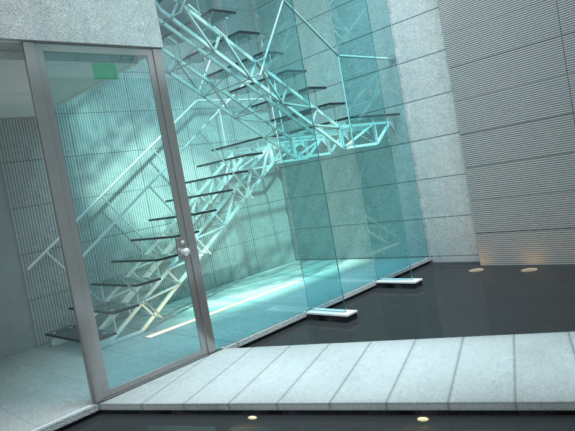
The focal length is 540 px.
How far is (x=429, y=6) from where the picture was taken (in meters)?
5.19

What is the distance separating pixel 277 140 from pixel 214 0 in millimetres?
1121

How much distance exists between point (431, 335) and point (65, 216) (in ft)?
7.51

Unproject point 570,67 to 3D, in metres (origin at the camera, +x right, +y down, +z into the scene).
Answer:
(2.25, -1.18, 4.27)

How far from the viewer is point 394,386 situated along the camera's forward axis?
8.51 ft

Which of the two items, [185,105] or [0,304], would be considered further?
[0,304]

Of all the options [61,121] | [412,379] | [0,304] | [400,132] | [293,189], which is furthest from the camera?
[400,132]

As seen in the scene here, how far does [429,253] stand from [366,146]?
152 centimetres

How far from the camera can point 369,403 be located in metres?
2.47

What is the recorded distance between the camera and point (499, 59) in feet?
15.2

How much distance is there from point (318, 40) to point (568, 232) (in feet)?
8.75

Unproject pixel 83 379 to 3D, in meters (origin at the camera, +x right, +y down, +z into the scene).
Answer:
(-1.33, 1.07, 3.60)

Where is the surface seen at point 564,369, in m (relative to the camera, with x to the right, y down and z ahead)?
(1.24, 0.69, 2.43)

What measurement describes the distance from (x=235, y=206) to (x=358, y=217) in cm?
142

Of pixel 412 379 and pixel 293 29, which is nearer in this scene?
pixel 412 379

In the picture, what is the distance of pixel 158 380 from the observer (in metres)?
3.31

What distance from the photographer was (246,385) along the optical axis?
9.71ft

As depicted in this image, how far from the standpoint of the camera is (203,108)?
377cm

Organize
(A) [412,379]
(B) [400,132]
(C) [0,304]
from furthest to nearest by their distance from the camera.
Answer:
(B) [400,132]
(C) [0,304]
(A) [412,379]

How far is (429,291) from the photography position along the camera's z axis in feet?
14.7

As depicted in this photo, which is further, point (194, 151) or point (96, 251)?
point (194, 151)

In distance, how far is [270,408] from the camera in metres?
2.67

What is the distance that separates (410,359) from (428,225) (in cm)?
292
